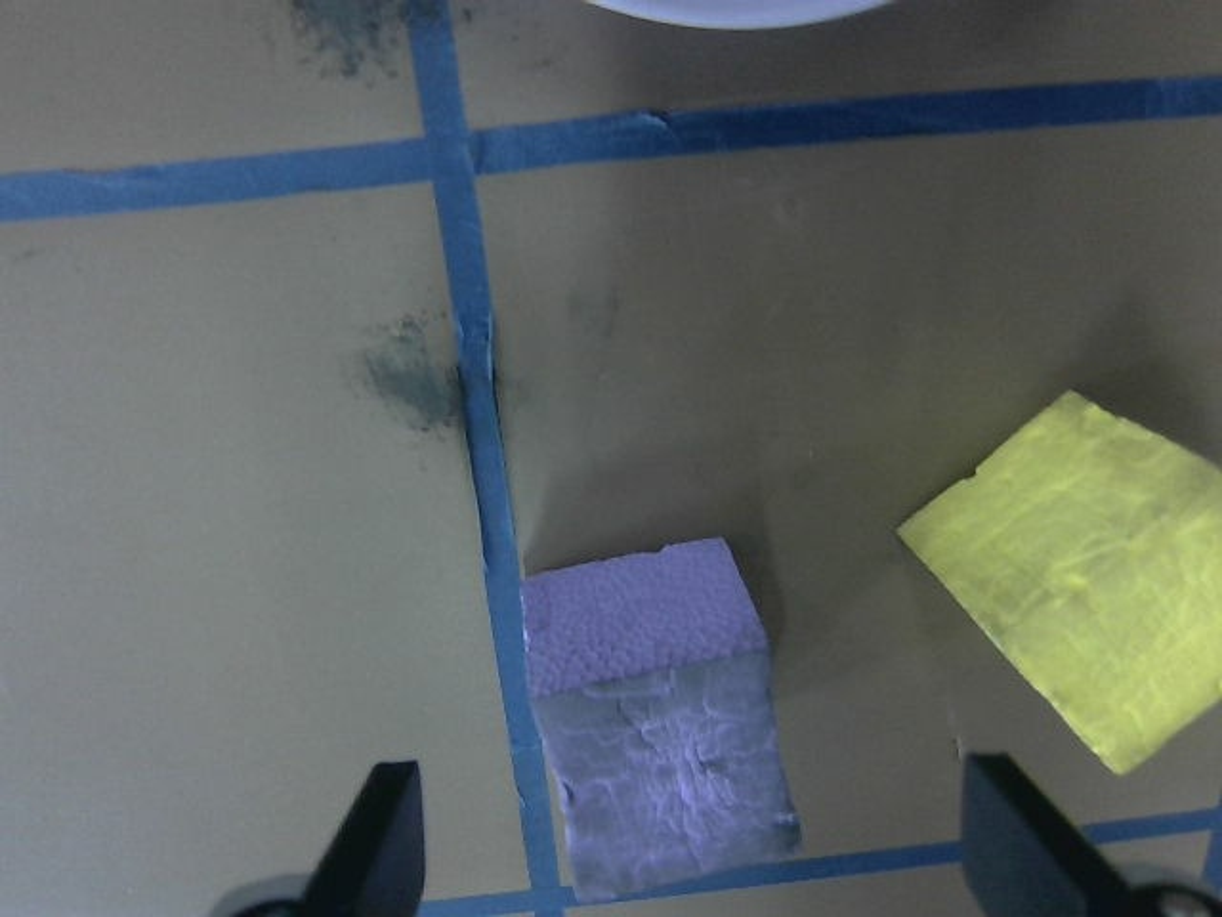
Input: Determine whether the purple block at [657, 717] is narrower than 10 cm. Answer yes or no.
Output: Yes
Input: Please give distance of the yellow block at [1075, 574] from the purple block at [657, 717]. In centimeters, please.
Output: 10.1 cm
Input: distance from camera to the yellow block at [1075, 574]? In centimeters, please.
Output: 20.2 cm
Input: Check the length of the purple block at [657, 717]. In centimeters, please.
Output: 8.4 cm
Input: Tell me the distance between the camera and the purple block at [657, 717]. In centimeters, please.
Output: 20.4 cm
